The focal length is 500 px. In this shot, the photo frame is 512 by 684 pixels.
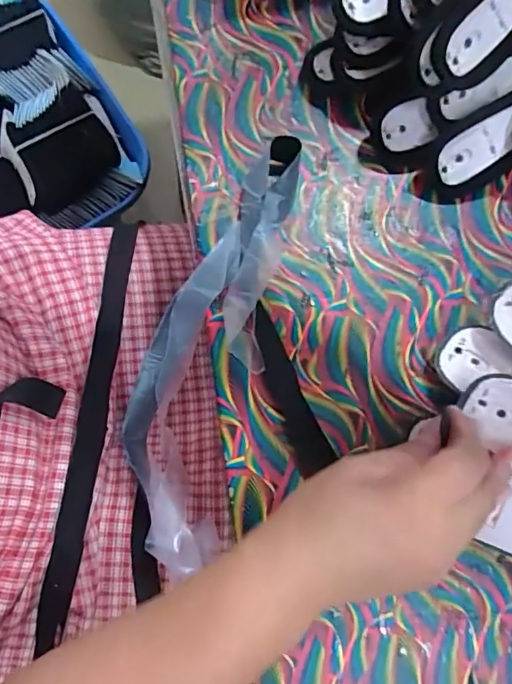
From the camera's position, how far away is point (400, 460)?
27.6 centimetres

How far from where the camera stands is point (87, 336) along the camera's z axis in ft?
1.414

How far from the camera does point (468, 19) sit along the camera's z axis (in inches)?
13.24

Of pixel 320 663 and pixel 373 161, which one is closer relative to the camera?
pixel 320 663

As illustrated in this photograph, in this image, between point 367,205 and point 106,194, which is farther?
point 106,194

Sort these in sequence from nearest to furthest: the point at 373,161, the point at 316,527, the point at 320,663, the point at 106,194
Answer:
the point at 316,527
the point at 320,663
the point at 373,161
the point at 106,194

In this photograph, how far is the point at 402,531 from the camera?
253 mm

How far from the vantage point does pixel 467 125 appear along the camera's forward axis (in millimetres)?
372

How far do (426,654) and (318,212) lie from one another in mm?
295

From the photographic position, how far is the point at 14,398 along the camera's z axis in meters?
0.331

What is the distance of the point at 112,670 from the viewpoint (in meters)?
0.252

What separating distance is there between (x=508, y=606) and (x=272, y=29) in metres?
0.448

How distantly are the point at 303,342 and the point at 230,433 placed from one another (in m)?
0.081

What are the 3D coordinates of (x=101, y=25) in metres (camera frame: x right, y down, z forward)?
(-0.383, -0.767, 1.220)

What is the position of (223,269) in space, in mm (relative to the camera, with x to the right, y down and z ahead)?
(-25, -50, 357)

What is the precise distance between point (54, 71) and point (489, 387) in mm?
1050

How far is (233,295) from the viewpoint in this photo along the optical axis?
1.128 ft

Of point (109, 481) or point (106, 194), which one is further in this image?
point (106, 194)

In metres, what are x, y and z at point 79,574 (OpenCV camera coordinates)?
(-0.132, 0.173, 0.356)

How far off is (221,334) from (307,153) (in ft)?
0.513

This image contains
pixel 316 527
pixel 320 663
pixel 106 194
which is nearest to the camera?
pixel 316 527

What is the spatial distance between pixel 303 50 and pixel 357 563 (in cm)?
37.8

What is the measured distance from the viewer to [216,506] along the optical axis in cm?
39.3
